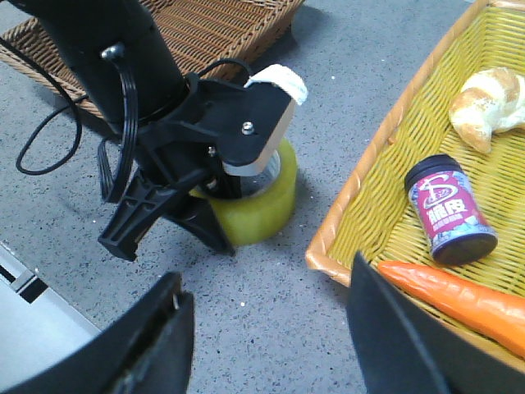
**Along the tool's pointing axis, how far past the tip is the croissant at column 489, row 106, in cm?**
To be level with the croissant at column 489, row 106, the gripper must still advance 28.3 centimetres.

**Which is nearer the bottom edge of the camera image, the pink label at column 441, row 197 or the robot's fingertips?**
The robot's fingertips are closer to the bottom edge than the pink label at column 441, row 197.

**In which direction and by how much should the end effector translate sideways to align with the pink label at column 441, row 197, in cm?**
Measured left/right from the fingertips, the pink label at column 441, row 197 sits 13.6 centimetres to the right.

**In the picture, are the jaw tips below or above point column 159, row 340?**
The jaw tips appear above point column 159, row 340 in the picture.

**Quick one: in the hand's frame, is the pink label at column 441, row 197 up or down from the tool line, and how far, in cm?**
The up/down move of the end effector in its own frame that lines it up with the pink label at column 441, row 197 is 4.6 centimetres down.

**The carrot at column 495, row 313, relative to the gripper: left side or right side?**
From the hand's current position, the carrot at column 495, row 313 is to the right.

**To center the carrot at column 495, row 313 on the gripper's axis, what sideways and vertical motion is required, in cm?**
To center the carrot at column 495, row 313 on the tool axis, the gripper moves 15.2 centimetres to the right and 10.3 centimetres down.

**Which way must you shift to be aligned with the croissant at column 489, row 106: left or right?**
With the gripper as reference, the croissant at column 489, row 106 sits to the right.

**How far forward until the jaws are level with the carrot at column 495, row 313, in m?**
Along the gripper's pointing direction, the carrot at column 495, row 313 lies ahead of the fingertips by 0.127 metres.

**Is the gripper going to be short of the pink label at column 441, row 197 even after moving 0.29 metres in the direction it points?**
no

